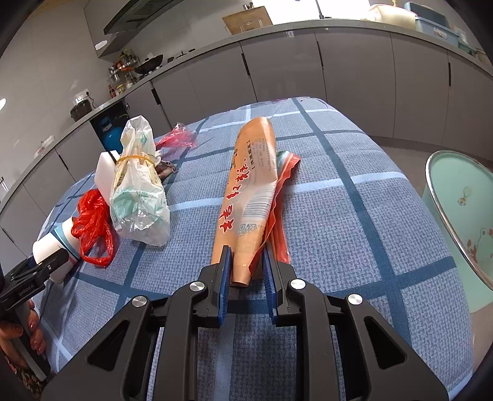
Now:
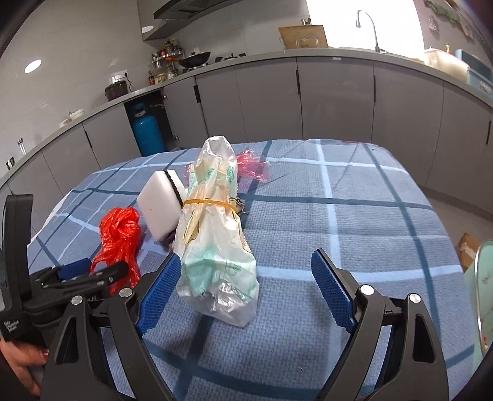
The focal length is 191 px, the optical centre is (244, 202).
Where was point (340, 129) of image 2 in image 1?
hidden
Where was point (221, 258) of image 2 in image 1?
[134, 190]
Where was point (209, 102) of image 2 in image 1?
[168, 101]
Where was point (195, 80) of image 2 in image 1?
[152, 84]
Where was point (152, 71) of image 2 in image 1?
[112, 84]
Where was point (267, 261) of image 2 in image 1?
[184, 199]
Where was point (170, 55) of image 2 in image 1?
[126, 65]
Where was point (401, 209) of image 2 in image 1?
[319, 136]
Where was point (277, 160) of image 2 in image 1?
[208, 129]
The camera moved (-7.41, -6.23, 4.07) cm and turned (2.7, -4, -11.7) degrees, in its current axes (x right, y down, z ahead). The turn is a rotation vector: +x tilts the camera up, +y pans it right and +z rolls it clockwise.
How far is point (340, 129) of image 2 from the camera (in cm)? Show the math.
Same point in image 1: hidden, so can't triangulate
Depth by eye ≈ 93.3 cm
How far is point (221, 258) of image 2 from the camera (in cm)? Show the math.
Same point in image 1: (134, 190)
Lens distortion: too large to triangulate
Depth by eye ≈ 12.8 cm
